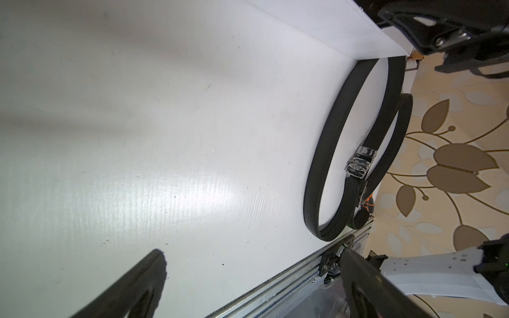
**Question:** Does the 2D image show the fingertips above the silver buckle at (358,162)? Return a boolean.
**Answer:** false

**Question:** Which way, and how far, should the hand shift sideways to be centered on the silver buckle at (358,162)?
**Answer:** 249 millimeters to the right

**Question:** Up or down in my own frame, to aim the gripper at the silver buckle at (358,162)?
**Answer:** down

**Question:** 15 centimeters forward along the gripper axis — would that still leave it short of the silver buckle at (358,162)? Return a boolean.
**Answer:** true

